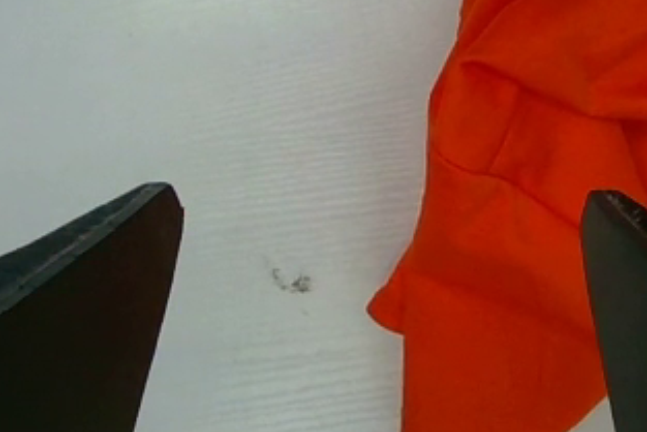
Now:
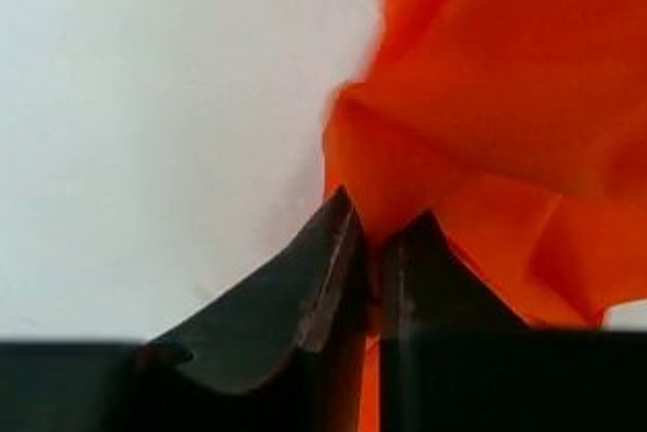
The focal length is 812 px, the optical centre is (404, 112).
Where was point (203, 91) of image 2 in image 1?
[308, 88]
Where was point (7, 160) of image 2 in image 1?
[132, 147]
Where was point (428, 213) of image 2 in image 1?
on the gripper
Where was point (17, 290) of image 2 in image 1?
hidden
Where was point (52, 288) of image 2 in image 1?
hidden
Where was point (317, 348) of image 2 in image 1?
on the gripper
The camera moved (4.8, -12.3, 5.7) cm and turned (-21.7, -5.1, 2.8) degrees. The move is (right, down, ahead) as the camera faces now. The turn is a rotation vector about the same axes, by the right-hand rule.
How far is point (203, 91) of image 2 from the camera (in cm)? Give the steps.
Same point in image 1: (308, 88)
Lens distortion: small
With the camera's turn undone = (308, 88) rotated by (21.7, 5.1, -2.8) degrees = (367, -234)
Parallax in y = -234 - 91 = -325 px
Pixels from centre = -234 - 112 = -346 px
Depth = (focal length * move down - pixels from centre * move ahead) / parallax = (812 * (-12.3) - (-346) * 5.7) / (-325) = (-9987.6 - (-1972.2)) / (-325) = -8015.4 / (-325) = 24.7 cm
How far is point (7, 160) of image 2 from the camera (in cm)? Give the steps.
Same point in image 1: (132, 147)
Lens distortion: small
With the camera's turn undone = (132, 147) rotated by (21.7, 5.1, -2.8) degrees = (193, -156)
Parallax in y = -156 - 160 = -316 px
Pixels from centre = -156 - 112 = -268 px
Depth = (focal length * move down - pixels from centre * move ahead) / parallax = (812 * (-12.3) - (-268) * 5.7) / (-316) = (-9987.6 - (-1527.6)) / (-316) = -8460 / (-316) = 26.8 cm
